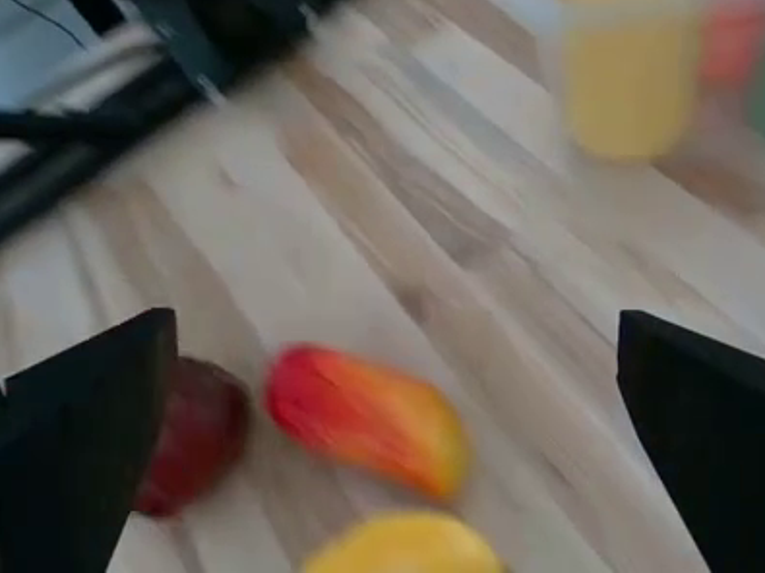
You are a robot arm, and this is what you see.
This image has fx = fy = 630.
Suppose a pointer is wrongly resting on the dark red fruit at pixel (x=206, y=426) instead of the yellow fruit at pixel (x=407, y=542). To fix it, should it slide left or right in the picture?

right

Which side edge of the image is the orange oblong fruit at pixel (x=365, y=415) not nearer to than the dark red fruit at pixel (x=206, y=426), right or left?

left

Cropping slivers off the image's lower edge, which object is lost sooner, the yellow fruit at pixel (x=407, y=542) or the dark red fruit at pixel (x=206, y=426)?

the yellow fruit

